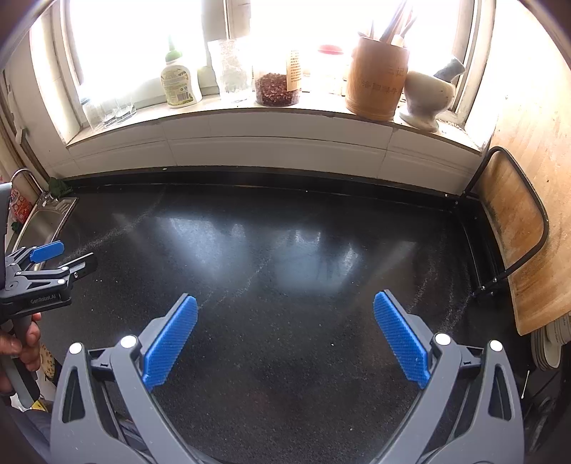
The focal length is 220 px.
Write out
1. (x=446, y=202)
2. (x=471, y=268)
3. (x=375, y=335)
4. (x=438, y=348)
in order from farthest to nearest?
(x=446, y=202) → (x=471, y=268) → (x=375, y=335) → (x=438, y=348)

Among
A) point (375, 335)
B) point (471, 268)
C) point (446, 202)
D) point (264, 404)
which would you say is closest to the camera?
point (264, 404)

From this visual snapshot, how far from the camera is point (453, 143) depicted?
0.309 m

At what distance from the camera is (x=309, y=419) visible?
0.738ft

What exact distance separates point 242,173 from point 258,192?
5.4cm

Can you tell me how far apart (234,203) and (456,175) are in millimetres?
489

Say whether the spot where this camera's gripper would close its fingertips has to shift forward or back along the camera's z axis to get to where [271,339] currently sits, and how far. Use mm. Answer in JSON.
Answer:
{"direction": "forward", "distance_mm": 166}

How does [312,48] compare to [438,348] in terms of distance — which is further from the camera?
[312,48]

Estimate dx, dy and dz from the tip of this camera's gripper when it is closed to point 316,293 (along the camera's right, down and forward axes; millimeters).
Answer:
(45, 56, 206)

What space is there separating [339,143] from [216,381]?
0.444m

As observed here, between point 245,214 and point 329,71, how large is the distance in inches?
12.39

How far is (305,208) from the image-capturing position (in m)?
0.431

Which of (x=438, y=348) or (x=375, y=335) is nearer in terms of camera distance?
(x=438, y=348)

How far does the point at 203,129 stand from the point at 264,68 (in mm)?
165

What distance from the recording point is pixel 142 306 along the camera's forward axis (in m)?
0.311

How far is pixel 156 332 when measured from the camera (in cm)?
7.5

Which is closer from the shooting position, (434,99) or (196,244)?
(434,99)

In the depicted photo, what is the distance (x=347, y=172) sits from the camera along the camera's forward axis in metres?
0.421

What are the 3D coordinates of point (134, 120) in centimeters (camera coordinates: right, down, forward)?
(-34.7, -26.1, 35.9)

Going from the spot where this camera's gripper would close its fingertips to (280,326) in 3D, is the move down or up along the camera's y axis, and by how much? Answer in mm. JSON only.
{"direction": "down", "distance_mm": 99}

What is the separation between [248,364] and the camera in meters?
0.273

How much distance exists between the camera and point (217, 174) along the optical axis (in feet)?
1.465

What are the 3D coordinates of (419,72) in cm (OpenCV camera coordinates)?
(21.6, -26.5, 23.3)

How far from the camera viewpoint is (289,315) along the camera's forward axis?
1.035ft

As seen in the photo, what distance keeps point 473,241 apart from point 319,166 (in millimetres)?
379

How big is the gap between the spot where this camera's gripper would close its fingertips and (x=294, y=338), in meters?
0.203

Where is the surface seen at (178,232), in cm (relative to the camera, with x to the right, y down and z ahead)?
(-21.6, -0.4, 39.9)
